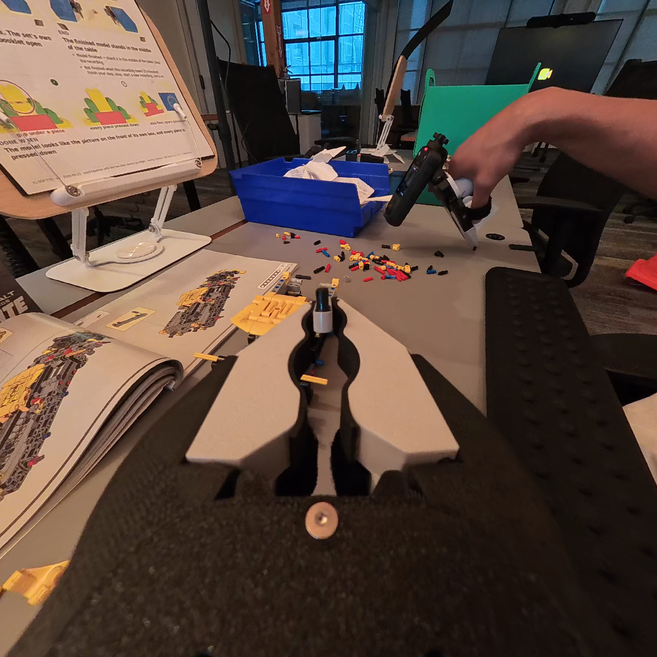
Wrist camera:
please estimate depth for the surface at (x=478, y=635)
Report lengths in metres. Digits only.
0.038
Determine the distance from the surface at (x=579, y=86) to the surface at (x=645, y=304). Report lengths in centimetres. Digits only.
539.7
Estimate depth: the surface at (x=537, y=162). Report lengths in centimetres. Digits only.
482.0
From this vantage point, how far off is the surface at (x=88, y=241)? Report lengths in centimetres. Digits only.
207.9
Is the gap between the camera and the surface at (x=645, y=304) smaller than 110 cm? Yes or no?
No.
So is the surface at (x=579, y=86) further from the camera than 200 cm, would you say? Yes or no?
Yes.
